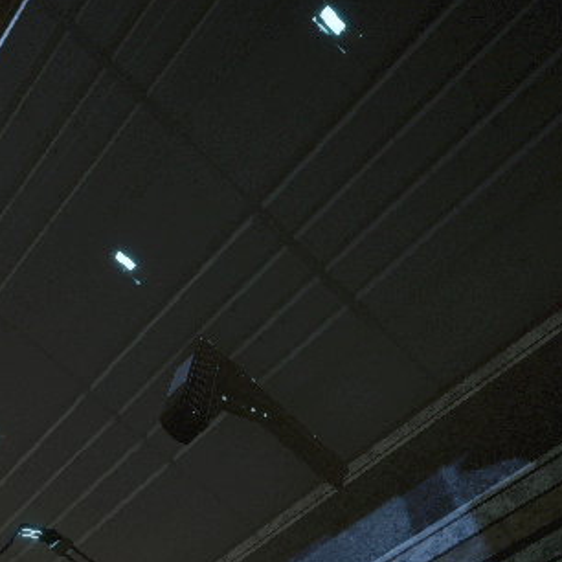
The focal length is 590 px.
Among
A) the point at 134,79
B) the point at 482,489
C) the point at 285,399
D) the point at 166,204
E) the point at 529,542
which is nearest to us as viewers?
the point at 529,542

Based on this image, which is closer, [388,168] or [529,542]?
[529,542]

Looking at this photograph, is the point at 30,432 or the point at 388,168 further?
the point at 30,432

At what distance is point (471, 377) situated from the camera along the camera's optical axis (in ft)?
45.4

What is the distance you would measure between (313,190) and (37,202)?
5850 millimetres

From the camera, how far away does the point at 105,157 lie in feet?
40.7

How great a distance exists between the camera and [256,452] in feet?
47.7

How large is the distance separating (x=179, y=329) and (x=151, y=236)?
2.19m

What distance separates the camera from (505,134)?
12612mm

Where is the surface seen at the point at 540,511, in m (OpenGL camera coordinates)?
(3.93, -3.61, -9.52)

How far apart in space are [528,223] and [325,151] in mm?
4266

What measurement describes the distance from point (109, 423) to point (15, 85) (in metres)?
7.86

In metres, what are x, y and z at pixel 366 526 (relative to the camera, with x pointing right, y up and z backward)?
(1.77, -5.12, -12.10)

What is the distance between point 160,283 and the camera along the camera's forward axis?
13346mm

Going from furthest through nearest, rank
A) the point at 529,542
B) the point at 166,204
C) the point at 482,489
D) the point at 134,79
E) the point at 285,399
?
the point at 285,399
the point at 166,204
the point at 134,79
the point at 482,489
the point at 529,542

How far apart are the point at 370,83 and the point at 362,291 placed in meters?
3.99

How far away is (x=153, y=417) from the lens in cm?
1400

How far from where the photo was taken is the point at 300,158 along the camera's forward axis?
12992 mm

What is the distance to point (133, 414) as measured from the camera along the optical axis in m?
14.0

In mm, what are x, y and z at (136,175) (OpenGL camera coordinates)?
(-3080, 2172, -12635)

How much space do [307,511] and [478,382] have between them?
486 centimetres

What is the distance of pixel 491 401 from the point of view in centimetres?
1265
